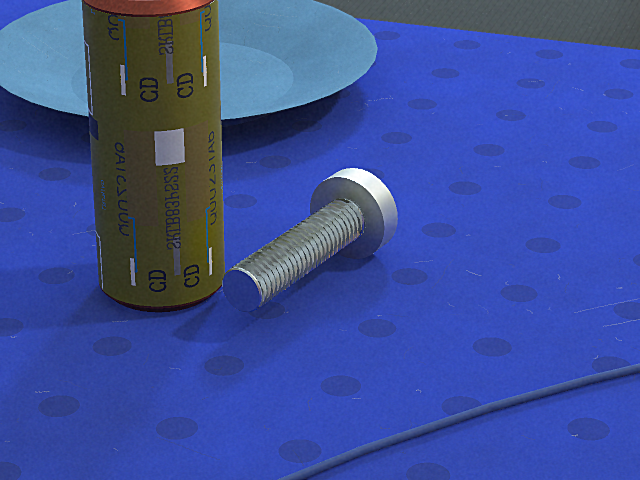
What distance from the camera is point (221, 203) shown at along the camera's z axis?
732 millimetres

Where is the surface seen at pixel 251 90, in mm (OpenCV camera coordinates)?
(-36, -79, 945)

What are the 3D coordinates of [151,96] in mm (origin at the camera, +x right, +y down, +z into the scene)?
(-65, -55, 687)

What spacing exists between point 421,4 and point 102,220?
2.869m

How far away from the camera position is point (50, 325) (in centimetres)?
72.4

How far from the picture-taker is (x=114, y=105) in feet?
2.272

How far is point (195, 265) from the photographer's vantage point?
72.5 cm

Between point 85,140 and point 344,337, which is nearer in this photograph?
point 344,337

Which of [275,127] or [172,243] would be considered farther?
[275,127]

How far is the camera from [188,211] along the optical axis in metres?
0.713

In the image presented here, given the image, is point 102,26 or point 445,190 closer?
point 102,26

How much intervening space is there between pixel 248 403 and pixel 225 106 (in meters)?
0.287

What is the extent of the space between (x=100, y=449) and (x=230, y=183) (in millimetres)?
233

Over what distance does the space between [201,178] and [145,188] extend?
0.076 feet

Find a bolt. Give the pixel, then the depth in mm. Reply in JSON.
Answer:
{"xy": [331, 229], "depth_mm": 746}

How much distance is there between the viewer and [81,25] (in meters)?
1.007

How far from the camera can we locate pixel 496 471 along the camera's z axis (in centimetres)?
62.9

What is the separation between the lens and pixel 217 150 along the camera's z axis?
71.7 cm
